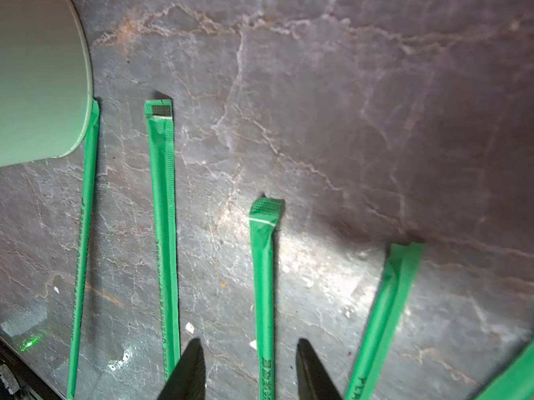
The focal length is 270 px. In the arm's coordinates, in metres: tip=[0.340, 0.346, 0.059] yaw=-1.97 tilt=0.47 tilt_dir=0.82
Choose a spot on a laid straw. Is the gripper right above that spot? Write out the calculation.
Laid straw: at (262, 284)
Spot straight below the gripper: (292, 286)
Gap right in the image ≈ -0.014 m
Gap up in the image ≈ 0.000 m
Image right, in the arm's axes = (cos(yaw), sin(yaw)) = (cos(-1.97), sin(-1.97)) = (-0.389, -0.921)
Image up, in the arm's axes = (-sin(yaw), cos(yaw)) = (0.921, -0.389)
Move = gap right · image right + gap up · image up = -0.014 · (-0.389, -0.921) + 0.000 · (0.921, -0.389) = (0.005, 0.013) m
Target = tip + move = (0.340, 0.346) + (0.005, 0.013) = (0.345, 0.359) m
Distance to move = √(0.005² + 0.013²) = 0.014 m
Lined up (within 0.02 m)? 0.014 < 0.02, so yes
